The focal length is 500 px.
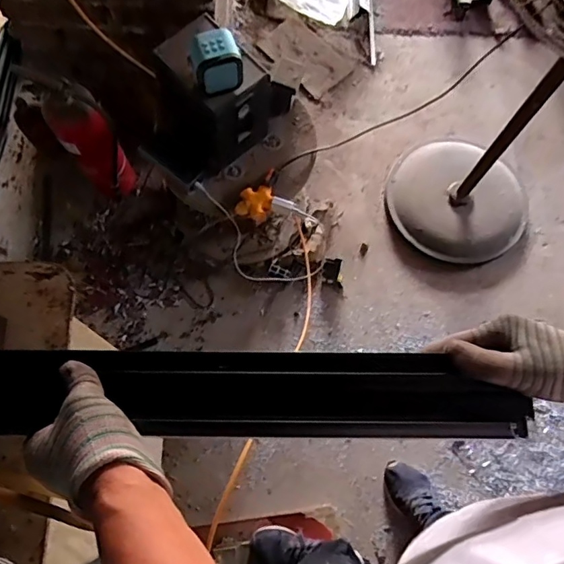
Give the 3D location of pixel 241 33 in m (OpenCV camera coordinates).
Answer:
(-0.140, -0.840, 1.749)

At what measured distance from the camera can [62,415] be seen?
345mm

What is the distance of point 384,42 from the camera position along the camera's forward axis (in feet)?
5.700

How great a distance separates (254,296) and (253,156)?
41.4cm

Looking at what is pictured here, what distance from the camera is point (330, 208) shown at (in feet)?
5.026

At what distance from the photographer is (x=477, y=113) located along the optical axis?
1.699m

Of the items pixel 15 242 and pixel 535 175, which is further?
pixel 535 175

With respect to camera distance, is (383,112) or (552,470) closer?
(552,470)

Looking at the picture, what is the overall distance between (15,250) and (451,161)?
4.459 feet

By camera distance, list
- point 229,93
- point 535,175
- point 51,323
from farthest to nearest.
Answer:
point 535,175, point 229,93, point 51,323

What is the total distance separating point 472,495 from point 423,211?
79.4 cm

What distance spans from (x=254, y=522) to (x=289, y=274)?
0.674 meters

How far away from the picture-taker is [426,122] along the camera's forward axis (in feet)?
5.431

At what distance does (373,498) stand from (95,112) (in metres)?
1.186

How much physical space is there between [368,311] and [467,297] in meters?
0.296

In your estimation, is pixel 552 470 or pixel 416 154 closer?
pixel 552 470

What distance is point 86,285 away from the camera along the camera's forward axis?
1.446 meters

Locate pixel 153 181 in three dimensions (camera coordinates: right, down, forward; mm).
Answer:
(-402, -311, 1549)

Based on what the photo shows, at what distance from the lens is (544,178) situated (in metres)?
1.650

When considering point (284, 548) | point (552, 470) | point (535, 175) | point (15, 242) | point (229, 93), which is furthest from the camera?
point (535, 175)

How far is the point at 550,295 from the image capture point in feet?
4.960

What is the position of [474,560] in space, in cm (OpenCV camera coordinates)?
(13.2, 19.1, 33.5)

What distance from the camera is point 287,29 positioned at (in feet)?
5.732
